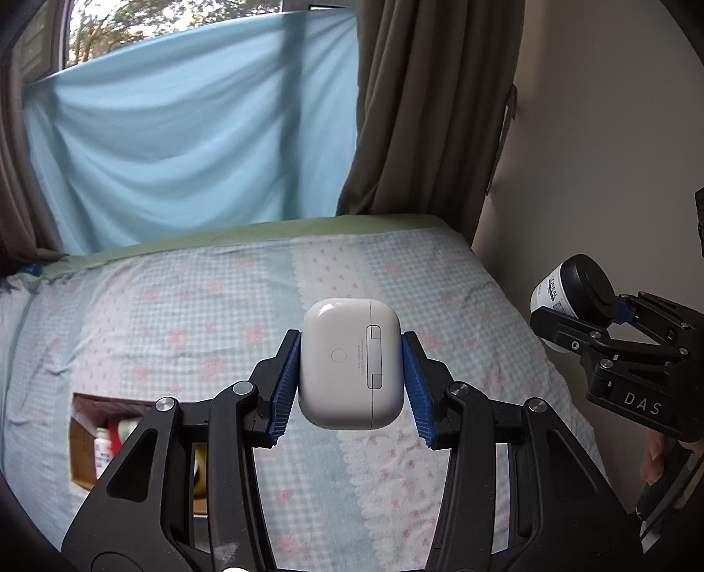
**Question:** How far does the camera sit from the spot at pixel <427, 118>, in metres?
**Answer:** 0.632 metres

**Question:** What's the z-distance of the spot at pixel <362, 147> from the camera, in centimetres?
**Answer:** 67.7 centimetres

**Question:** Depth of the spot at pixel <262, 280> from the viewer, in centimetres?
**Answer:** 58.9 centimetres

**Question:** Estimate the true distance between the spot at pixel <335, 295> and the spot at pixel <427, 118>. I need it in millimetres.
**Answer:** 526 millimetres

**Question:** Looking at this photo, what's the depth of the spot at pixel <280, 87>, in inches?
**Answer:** 25.7 inches

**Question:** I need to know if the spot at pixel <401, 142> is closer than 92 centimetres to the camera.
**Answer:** Yes

